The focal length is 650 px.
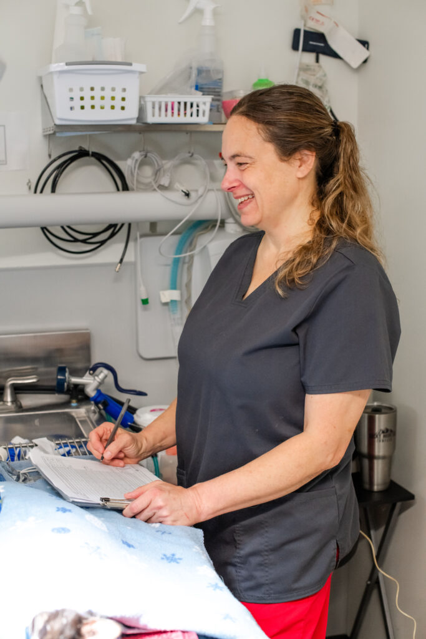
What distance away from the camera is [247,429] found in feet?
3.85

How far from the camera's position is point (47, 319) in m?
2.03

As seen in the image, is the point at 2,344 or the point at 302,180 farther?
the point at 2,344

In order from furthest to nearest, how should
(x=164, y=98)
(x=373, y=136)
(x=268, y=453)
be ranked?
(x=373, y=136), (x=164, y=98), (x=268, y=453)

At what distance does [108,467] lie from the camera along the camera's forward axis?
4.18 ft

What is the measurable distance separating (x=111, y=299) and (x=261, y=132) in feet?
3.23

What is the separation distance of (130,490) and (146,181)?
3.60 feet

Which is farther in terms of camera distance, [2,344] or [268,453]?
[2,344]

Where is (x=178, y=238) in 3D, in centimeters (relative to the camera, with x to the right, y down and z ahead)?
(-11, -26, 207)

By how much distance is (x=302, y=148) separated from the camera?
48.2 inches

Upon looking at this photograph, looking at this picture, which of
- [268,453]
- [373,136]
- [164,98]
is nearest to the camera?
[268,453]

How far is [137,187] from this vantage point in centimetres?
197

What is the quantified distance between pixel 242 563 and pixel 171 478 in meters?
0.49

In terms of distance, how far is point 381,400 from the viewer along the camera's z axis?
210 centimetres

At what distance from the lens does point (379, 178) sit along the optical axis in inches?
79.2

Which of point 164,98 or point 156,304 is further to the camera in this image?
point 156,304

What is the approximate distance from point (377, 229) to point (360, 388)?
1.05 metres

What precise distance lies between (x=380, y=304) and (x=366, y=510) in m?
1.09

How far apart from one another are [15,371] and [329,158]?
3.95 ft

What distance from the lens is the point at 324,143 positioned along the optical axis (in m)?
1.25

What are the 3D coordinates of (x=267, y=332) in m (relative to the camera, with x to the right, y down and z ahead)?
(0.10, 0.02, 1.15)

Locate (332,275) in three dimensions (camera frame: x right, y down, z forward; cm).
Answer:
(21, -8, 112)

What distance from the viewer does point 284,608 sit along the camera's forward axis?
120 centimetres
